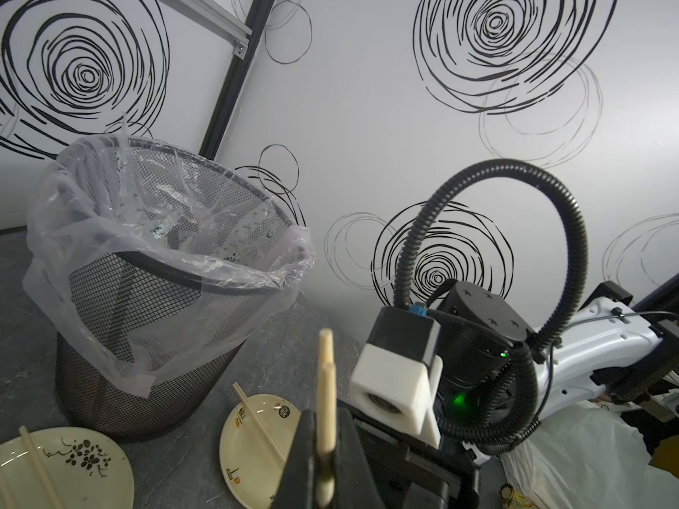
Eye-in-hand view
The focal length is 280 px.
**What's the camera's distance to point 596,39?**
53.6 centimetres.

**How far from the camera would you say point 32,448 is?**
That's 26.0 centimetres.

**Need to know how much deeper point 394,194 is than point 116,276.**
Point 394,194 is farther by 48.5 centimetres.

